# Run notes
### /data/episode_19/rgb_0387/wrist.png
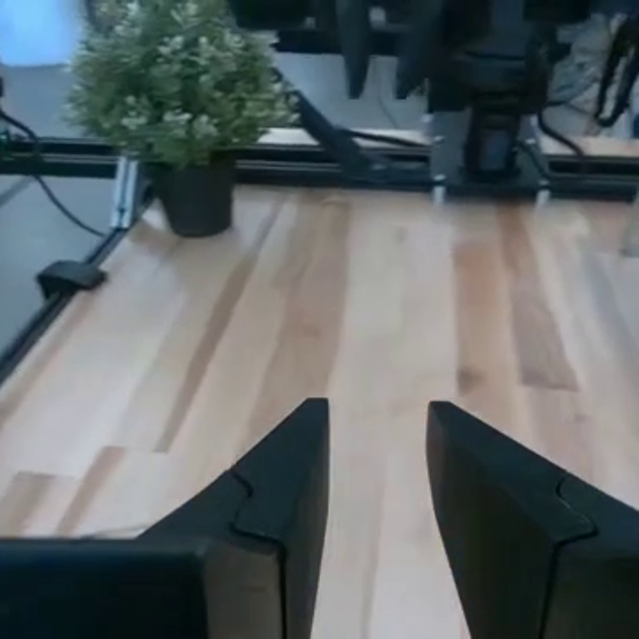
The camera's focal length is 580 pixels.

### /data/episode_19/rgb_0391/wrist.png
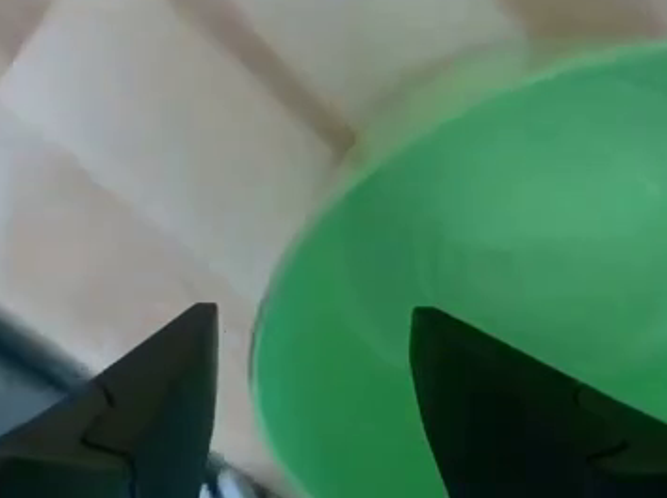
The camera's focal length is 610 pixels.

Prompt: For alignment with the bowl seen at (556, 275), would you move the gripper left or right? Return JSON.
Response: {"estimate": "right"}

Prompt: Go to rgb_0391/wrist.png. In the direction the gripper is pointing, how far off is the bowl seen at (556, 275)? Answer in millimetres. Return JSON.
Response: {"estimate_mm": 31}

